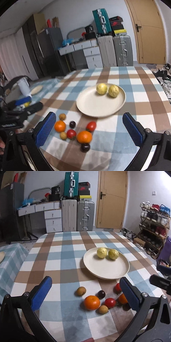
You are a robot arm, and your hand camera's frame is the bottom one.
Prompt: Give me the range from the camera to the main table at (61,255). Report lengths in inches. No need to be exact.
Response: Looks like 15 inches.

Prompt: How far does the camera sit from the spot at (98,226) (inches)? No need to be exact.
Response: 89 inches, roughly.

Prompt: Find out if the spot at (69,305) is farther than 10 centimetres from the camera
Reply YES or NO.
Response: YES

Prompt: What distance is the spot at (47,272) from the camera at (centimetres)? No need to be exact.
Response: Depth: 29 centimetres.

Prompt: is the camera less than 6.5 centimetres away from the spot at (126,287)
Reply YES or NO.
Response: NO

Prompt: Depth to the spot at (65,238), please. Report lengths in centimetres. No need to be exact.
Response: Around 53 centimetres.

